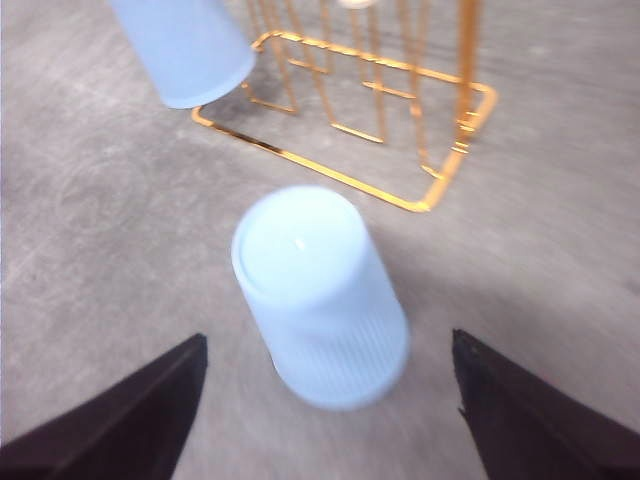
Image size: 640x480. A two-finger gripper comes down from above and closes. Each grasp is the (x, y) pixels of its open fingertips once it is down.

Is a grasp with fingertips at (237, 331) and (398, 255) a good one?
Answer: Yes

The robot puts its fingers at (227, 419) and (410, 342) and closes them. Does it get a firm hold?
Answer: No

